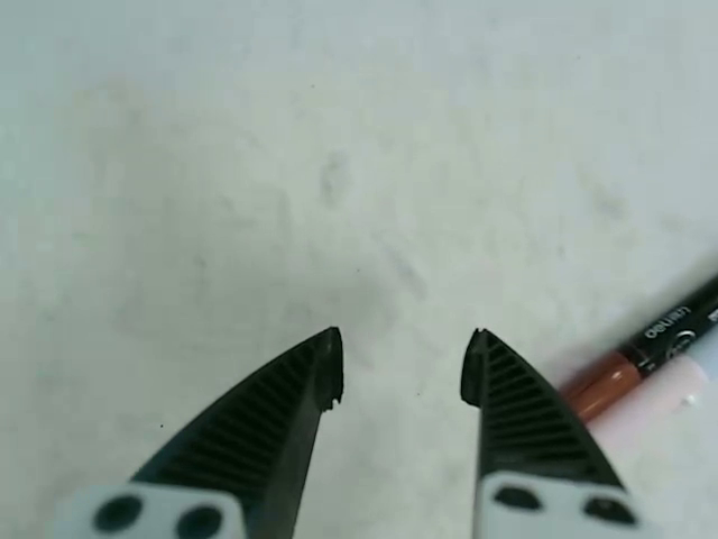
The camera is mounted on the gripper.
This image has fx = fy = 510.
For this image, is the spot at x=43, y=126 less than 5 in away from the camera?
No.
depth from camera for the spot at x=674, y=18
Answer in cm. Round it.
Roughly 17 cm from the viewpoint.
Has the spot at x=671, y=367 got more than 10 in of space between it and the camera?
No.
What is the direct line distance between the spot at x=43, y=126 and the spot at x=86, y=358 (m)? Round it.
That's roughly 0.09 m.
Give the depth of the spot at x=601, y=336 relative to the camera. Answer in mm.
It's roughly 168 mm from the lens.
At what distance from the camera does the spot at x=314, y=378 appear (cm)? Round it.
Roughly 12 cm from the viewpoint.
